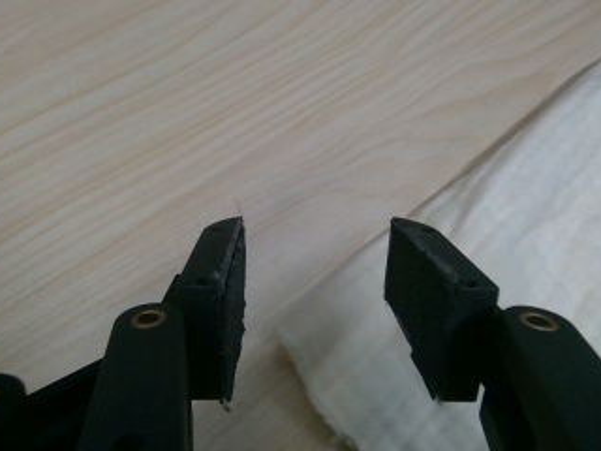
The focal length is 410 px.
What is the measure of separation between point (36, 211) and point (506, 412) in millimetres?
172

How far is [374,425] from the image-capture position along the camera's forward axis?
0.129 meters

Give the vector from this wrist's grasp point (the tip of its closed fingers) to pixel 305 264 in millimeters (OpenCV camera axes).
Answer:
(-3, 7, 38)

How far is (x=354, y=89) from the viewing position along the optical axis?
0.191m

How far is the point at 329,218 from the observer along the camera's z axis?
0.161 metres

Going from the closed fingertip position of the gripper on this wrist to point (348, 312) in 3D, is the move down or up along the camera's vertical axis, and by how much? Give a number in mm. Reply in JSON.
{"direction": "down", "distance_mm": 23}

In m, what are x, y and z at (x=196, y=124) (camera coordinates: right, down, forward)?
(-0.047, -0.045, 0.181)

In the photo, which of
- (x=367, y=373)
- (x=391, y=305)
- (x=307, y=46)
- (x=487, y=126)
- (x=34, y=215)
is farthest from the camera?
(x=307, y=46)

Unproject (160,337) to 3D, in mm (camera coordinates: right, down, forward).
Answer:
(-22, 18, 63)

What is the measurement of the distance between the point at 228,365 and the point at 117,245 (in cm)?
9.7

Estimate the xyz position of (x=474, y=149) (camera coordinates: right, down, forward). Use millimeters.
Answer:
(74, -32, 177)

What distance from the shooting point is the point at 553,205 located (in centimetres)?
16.5

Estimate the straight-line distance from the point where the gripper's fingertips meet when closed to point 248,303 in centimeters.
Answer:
4.4

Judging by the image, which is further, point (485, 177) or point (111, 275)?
point (485, 177)

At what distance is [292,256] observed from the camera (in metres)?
0.153

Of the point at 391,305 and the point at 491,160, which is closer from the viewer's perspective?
the point at 391,305

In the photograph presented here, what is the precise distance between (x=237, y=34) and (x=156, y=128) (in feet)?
0.227

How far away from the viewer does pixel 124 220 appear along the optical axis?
159 mm

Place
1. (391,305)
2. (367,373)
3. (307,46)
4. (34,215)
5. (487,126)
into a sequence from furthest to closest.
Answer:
(307,46)
(487,126)
(34,215)
(367,373)
(391,305)

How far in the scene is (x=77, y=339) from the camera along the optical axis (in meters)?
0.138

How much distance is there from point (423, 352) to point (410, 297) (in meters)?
0.012

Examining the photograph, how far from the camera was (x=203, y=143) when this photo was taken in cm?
17.6

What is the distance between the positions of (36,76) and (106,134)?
56 mm

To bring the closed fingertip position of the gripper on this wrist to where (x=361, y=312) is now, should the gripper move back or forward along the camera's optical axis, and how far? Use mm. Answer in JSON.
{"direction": "forward", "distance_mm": 31}

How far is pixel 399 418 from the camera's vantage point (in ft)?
0.426

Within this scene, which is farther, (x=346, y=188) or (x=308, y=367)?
(x=346, y=188)

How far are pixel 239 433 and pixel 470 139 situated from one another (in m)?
0.147
